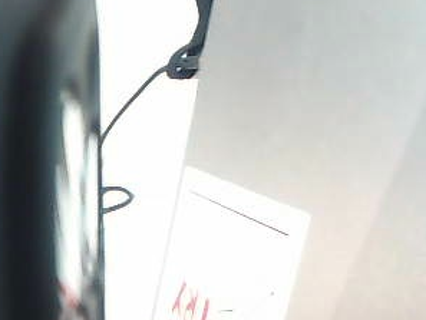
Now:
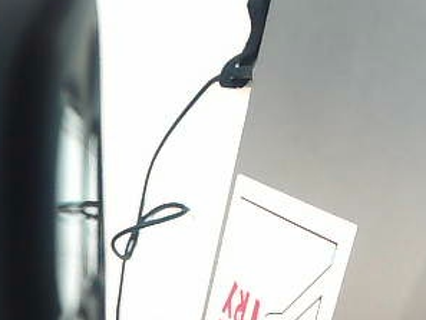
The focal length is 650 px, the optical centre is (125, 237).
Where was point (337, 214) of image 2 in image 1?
[290, 203]
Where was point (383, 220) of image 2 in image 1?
[337, 208]
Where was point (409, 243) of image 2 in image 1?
[365, 231]
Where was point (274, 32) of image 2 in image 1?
[221, 18]
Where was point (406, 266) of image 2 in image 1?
[362, 256]
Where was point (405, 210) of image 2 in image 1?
[359, 196]
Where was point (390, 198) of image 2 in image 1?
[344, 185]
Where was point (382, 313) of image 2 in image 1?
[337, 308]
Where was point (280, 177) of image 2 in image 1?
[229, 168]
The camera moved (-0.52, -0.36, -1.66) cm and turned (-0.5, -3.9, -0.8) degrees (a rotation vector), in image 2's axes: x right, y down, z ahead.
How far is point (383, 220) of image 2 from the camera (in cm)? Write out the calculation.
Same point in image 1: (337, 208)
Lens distortion: small
Corrected for the turn = (337, 208) rotated by (0.5, 3.9, 0.8) degrees = (388, 205)
Disparity in y = 205 - 220 = -15 px
Pixels from centre = 205 - 237 = -32 px
Depth = (focal length * move down - pixels from centre * move ahead) / disparity = (650 * (-0.36) - (-32) * (-1.66)) / (-15) = (-234 - 53.12) / (-15) = -287.12 / (-15) = 19.1 cm
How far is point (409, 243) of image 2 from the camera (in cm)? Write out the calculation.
Same point in image 1: (365, 231)
Lens distortion: small
Corrected for the turn = (365, 231) rotated by (0.5, 3.9, 0.8) degrees = (417, 229)
Disparity in y = 229 - 243 = -14 px
Pixels from centre = 229 - 237 = -8 px
Depth = (focal length * move down - pixels from centre * move ahead) / disparity = (650 * (-0.36) - (-8) * (-1.66)) / (-14) = (-234 - 13.28) / (-14) = -247.28 / (-14) = 17.7 cm
